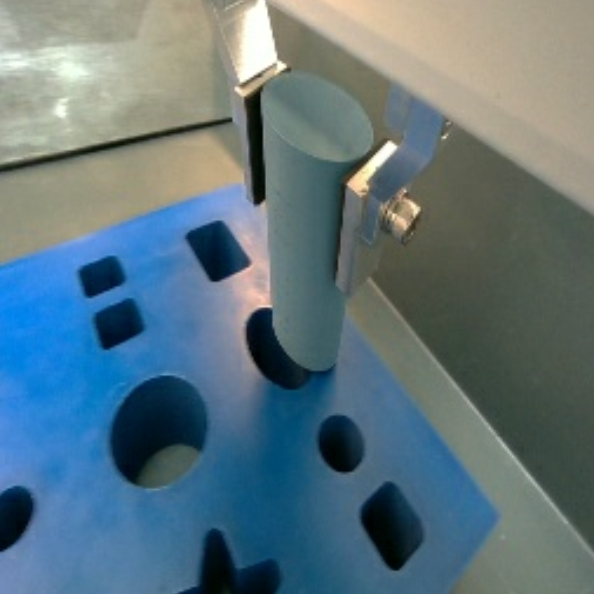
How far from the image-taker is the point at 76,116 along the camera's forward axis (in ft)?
1.20

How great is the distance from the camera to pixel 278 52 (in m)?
0.38

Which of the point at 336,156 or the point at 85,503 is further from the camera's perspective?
the point at 85,503

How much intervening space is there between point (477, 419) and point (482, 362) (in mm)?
29

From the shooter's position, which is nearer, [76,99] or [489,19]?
[489,19]

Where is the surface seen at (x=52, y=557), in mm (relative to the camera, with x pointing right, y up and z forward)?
(-89, -71, 131)

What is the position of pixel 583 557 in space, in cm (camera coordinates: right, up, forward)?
(15.8, -10.8, 20.4)

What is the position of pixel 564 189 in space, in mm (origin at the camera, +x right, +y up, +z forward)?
(45, 14, 62)

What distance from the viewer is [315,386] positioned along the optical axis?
0.609 ft

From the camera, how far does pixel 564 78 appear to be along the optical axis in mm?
58

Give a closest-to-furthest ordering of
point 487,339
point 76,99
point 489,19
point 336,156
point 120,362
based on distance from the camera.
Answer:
point 489,19
point 336,156
point 120,362
point 487,339
point 76,99

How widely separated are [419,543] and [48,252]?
232 mm

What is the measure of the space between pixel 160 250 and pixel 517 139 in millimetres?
206

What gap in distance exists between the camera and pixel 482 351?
0.806ft

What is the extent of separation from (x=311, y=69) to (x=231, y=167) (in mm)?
110

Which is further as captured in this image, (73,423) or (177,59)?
(177,59)

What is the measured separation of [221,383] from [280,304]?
45 millimetres

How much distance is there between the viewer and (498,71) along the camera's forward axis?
6.4cm

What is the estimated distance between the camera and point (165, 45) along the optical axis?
0.41 meters

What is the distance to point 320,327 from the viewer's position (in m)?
0.16

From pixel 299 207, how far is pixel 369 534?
0.13 metres

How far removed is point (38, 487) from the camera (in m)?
0.14

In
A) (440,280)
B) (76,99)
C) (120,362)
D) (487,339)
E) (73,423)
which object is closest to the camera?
(73,423)
